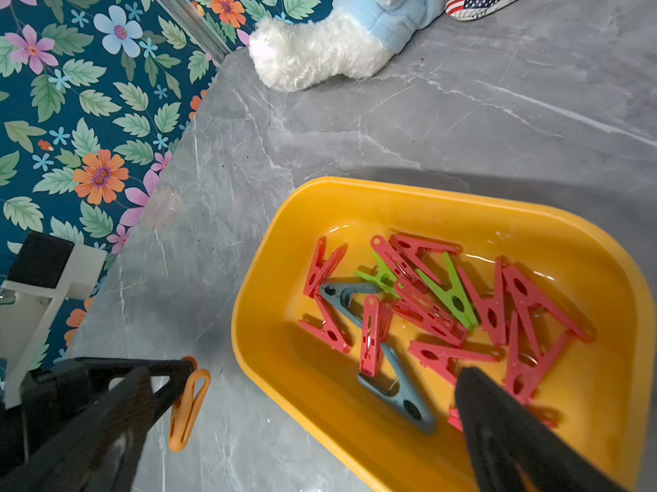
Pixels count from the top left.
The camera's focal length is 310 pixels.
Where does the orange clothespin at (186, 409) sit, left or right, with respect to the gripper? left
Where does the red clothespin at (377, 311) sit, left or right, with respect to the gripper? right
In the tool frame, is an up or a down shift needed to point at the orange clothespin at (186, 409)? down
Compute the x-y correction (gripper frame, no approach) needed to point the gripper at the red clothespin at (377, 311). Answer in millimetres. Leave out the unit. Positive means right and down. [61, 86]
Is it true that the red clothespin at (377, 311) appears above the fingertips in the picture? Yes
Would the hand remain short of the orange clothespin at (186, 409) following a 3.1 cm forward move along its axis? Yes
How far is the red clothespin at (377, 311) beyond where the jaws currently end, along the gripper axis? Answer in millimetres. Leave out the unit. 119
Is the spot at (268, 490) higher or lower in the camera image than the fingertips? Lower
